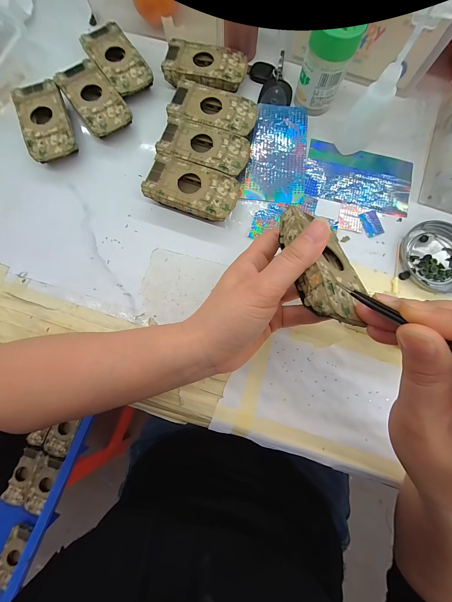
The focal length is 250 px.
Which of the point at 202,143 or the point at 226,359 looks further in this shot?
the point at 202,143

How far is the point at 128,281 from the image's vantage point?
0.262 metres

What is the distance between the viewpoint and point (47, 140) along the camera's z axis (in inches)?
10.67

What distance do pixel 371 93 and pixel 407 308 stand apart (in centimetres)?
24.8

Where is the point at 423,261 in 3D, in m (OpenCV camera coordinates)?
(0.213, -0.043, 0.264)

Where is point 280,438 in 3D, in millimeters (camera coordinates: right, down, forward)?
(51, 129, 230)

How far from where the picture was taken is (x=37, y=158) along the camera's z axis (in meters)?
0.269

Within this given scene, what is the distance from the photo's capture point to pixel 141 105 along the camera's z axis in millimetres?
305

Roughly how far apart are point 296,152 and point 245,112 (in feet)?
0.240

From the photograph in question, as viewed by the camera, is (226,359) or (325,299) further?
(226,359)

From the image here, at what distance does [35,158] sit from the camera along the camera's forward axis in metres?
0.269

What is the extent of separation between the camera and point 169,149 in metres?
0.266

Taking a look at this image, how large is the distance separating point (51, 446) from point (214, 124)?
60.8 cm

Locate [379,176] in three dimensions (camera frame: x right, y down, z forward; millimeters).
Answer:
(179, -145, 287)

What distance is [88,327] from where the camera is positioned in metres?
0.249

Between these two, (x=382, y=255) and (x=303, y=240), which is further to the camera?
(x=382, y=255)

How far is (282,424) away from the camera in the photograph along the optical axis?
0.233 meters

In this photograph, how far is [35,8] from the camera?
1.090 feet

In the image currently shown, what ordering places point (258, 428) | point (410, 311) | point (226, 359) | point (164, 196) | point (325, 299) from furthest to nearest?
point (164, 196) > point (258, 428) > point (226, 359) > point (325, 299) > point (410, 311)

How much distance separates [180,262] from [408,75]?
13.96 inches

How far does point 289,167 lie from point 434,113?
20.1cm

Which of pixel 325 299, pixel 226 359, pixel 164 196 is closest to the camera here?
pixel 325 299

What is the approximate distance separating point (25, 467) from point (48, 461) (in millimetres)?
42
